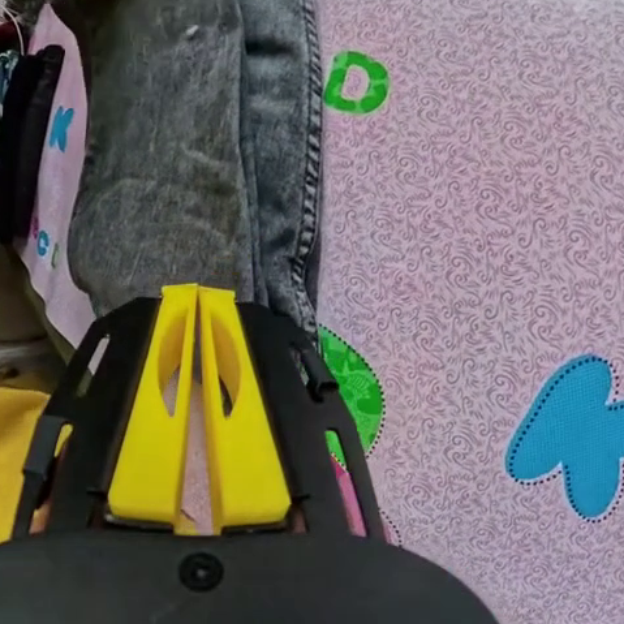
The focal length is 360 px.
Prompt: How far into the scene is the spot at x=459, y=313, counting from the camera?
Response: 20.2 cm

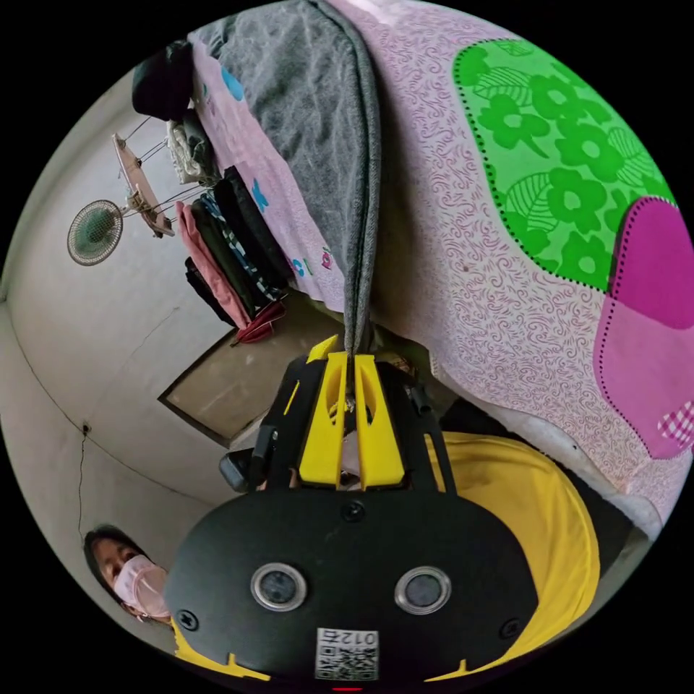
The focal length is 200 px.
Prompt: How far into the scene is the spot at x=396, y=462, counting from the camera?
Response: 6.2 cm

